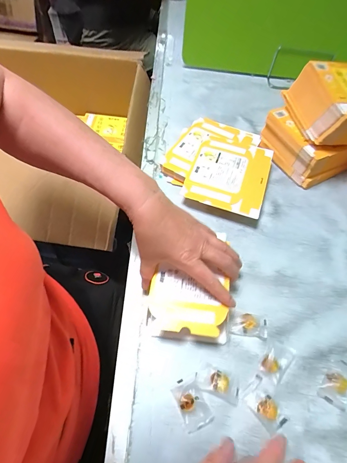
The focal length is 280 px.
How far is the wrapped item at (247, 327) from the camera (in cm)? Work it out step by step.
Edge pixels: (228, 322), (267, 328)
True size: about 5.4 cm
Size in the image = sqrt((267 - 228)^2 + (328 - 322)^2) = 39 px
Distance from the camera = focal length * true size / size in the image = 280 * 5.4 / 39 = 38.8 cm
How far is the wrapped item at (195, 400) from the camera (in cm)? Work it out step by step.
Edge pixels: (181, 378), (201, 428)
True size: about 6.4 cm
Size in the image = sqrt((201 - 181)^2 + (428 - 378)^2) = 54 px
Distance from the camera = focal length * true size / size in the image = 280 * 6.4 / 54 = 33.2 cm
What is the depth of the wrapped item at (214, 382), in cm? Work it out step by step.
Edge pixels: (196, 373), (238, 393)
True size: about 5.8 cm
Size in the image = sqrt((238 - 196)^2 + (393 - 373)^2) = 47 px
Distance from the camera = focal length * true size / size in the image = 280 * 5.8 / 47 = 34.6 cm
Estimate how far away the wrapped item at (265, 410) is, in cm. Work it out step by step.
Edge pixels: (248, 390), (279, 430)
True size: about 6.1 cm
Size in the image = sqrt((279 - 248)^2 + (430 - 390)^2) = 51 px
Distance from the camera = focal length * true size / size in the image = 280 * 6.1 / 51 = 33.5 cm
